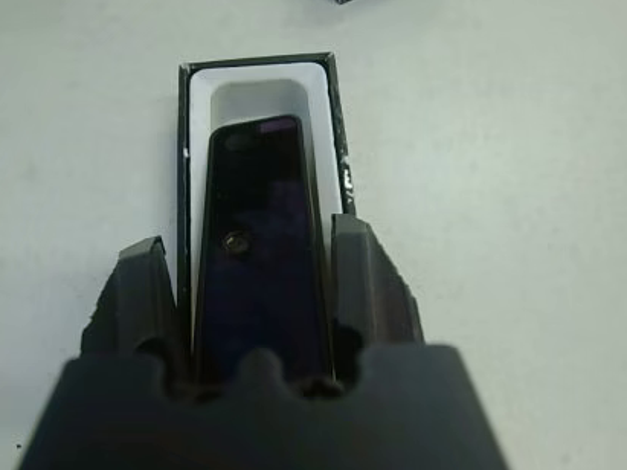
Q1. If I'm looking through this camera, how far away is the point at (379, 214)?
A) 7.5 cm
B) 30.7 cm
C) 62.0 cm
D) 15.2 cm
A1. D) 15.2 cm

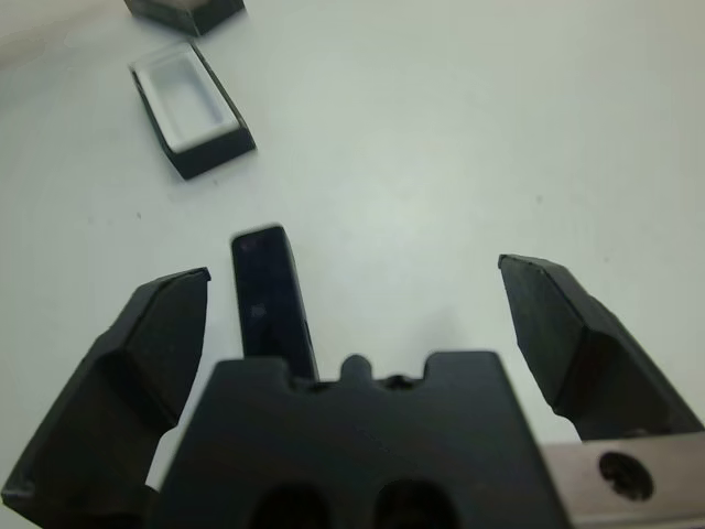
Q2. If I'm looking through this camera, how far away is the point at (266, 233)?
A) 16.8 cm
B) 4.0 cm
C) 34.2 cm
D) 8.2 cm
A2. A) 16.8 cm

